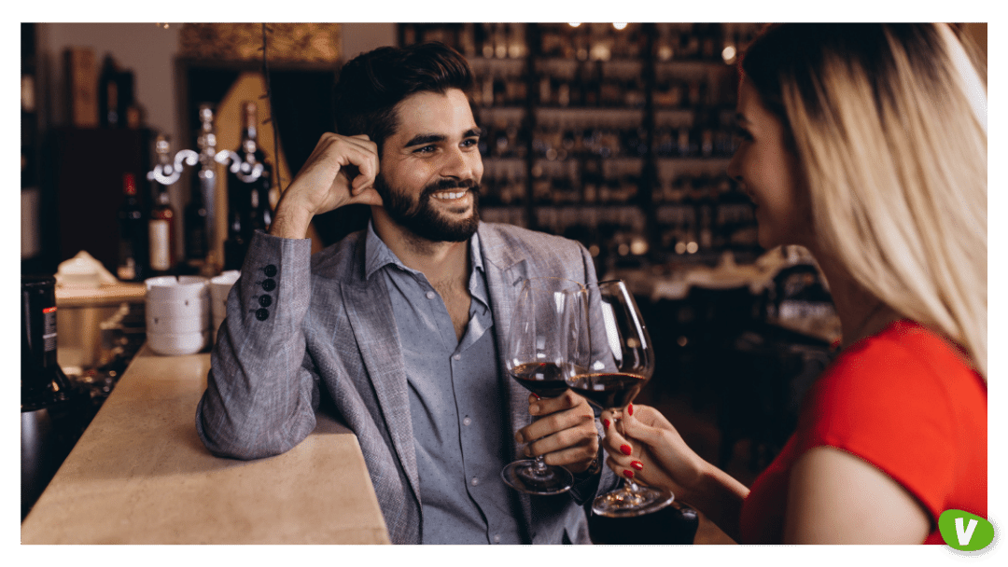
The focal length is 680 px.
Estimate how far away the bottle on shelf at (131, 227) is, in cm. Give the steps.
Edges: (132, 173), (128, 282)
True size ~ 35.8 cm
Size in pixels = sqrt((132 - 128)**2 + (282 - 173)**2) = 109 px
Distance from the camera = focal length * true size / size in pixels = 680 * 35.8 / 109 = 223.3 cm
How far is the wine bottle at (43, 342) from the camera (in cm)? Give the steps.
Edges: (44, 275), (44, 406)
True size ~ 24.7 cm
Size in pixels = 406 - 275 = 131 px
Distance from the camera = focal length * true size / size in pixels = 680 * 24.7 / 131 = 128.2 cm
